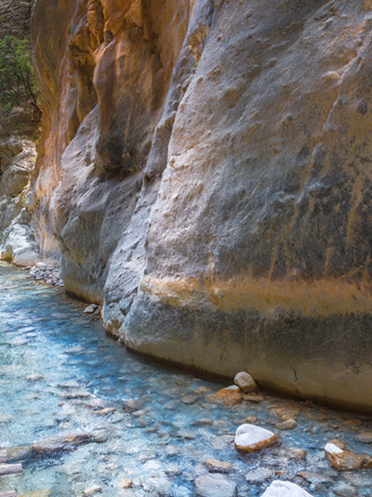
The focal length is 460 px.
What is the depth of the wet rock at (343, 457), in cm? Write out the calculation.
Endpoints: (324, 445), (361, 467)
Physical size ≈ 25.9 cm
Apparent size = sqrt((361 - 324)^2 + (467 - 445)^2) = 43 px
Depth = focal length * physical size / apparent size = 460 * 25.9 / 43 = 277.1 cm
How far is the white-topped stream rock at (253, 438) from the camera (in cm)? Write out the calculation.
Endpoints: (233, 439), (278, 439)
Physical size ≈ 29.0 cm
Apparent size = 278 - 233 = 45 px
Depth = focal length * physical size / apparent size = 460 * 29.0 / 45 = 296.4 cm
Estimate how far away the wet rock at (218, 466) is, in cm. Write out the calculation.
Endpoints: (204, 465), (232, 466)
Physical size ≈ 17.5 cm
Apparent size = sqrt((232 - 204)^2 + (466 - 465)^2) = 28 px
Depth = focal length * physical size / apparent size = 460 * 17.5 / 28 = 287.5 cm
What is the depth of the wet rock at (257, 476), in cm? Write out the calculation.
Endpoints: (244, 477), (274, 471)
Physical size ≈ 17.9 cm
Apparent size = sqrt((274 - 244)^2 + (477 - 471)^2) = 31 px
Depth = focal length * physical size / apparent size = 460 * 17.9 / 31 = 265.6 cm
